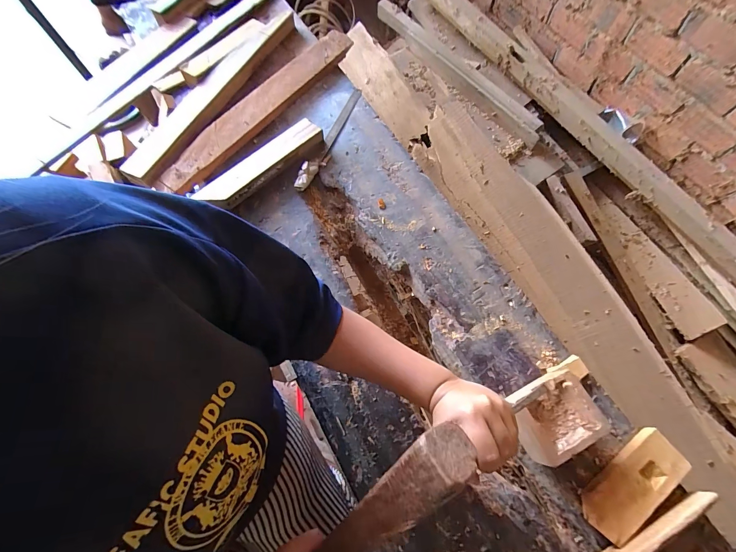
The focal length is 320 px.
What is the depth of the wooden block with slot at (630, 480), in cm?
43.7
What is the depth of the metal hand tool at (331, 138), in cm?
67.9
